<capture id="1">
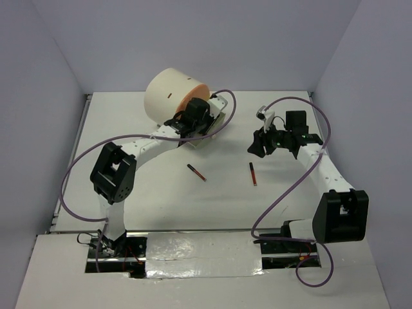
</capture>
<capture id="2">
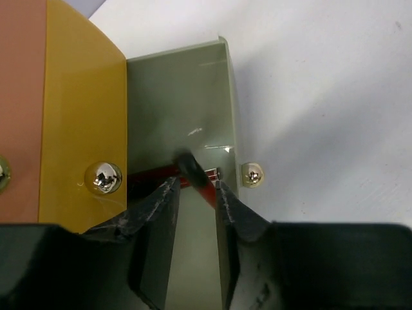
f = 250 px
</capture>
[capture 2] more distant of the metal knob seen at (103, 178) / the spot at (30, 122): the metal knob seen at (103, 178)
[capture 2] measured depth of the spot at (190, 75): 22.5 cm
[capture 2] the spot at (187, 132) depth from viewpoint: 27.5 cm
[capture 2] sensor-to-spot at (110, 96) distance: 19.0 cm
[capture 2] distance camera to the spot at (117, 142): 19.4 cm
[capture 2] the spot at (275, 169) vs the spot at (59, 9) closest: the spot at (59, 9)
